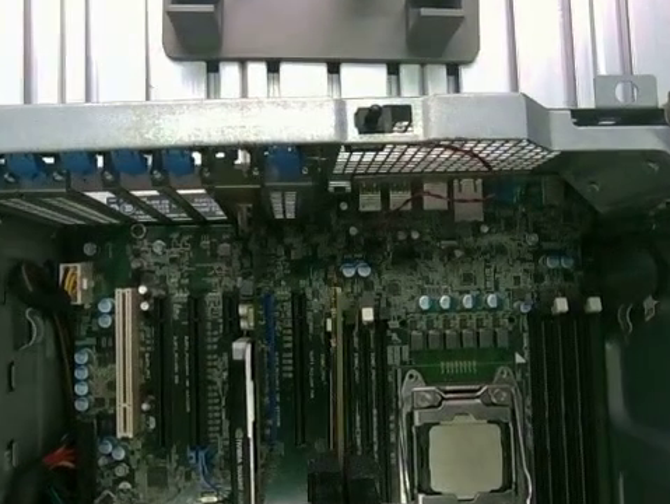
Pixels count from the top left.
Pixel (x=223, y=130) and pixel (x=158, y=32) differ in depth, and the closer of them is pixel (x=223, y=130).
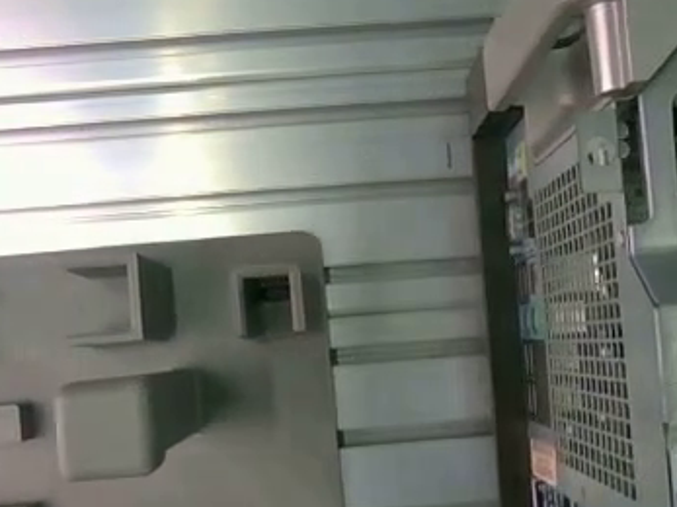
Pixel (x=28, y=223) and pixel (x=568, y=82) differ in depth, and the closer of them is pixel (x=568, y=82).
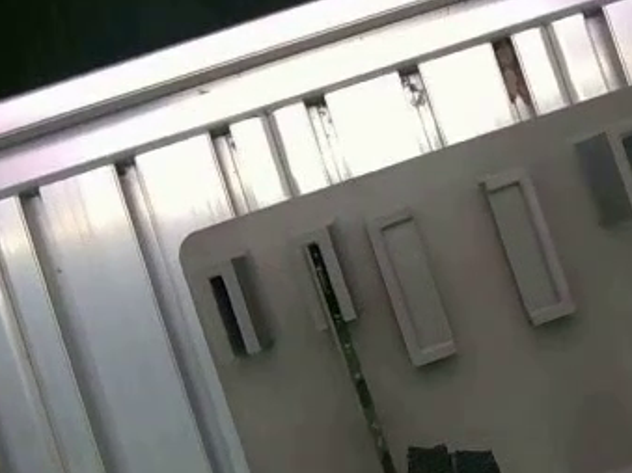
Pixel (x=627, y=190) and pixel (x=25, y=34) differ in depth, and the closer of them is pixel (x=627, y=190).
